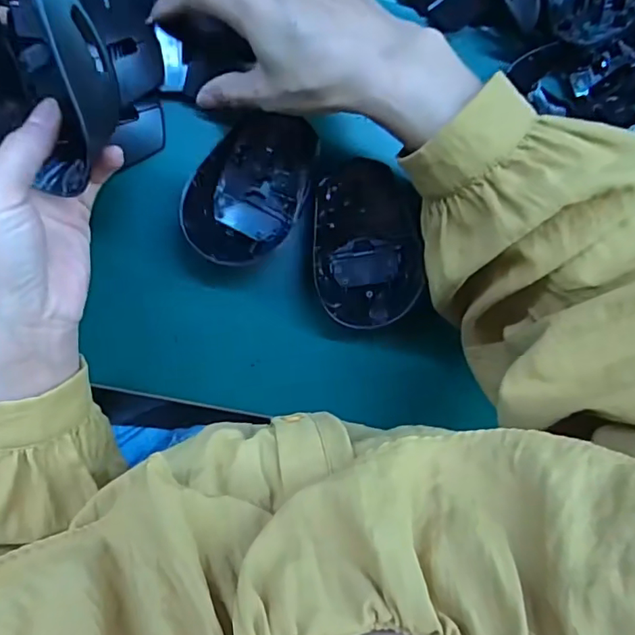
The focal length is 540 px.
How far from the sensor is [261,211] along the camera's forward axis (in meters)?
0.366

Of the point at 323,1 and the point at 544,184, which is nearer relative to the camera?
the point at 544,184

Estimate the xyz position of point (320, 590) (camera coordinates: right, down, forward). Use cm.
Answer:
(0.1, 8.6, 16.4)

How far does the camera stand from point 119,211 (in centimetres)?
35.9

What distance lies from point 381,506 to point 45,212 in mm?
220

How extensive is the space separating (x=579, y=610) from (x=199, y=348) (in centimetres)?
29.0

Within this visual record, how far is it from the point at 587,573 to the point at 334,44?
251 mm

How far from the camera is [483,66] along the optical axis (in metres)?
0.397

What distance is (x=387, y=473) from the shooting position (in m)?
0.214

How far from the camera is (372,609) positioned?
0.163m

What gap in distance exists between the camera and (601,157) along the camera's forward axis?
0.873 feet

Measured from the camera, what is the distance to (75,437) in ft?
0.944

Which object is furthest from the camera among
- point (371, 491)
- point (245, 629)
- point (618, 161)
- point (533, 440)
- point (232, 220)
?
point (232, 220)

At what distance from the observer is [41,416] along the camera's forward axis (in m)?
0.264

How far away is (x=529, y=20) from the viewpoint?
36.7 cm

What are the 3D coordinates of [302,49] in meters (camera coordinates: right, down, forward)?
(-0.008, -0.134, 0.281)

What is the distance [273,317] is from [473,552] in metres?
0.248

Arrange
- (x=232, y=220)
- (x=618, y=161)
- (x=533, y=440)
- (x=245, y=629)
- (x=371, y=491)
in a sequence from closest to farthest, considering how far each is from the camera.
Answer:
1. (x=245, y=629)
2. (x=371, y=491)
3. (x=533, y=440)
4. (x=618, y=161)
5. (x=232, y=220)

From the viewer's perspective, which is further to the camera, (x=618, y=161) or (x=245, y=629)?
(x=618, y=161)

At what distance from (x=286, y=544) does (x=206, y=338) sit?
0.233m

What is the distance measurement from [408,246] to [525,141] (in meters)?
0.116

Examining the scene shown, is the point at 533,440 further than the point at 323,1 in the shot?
No

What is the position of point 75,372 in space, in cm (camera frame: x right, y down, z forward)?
(-13.5, 3.1, 28.8)
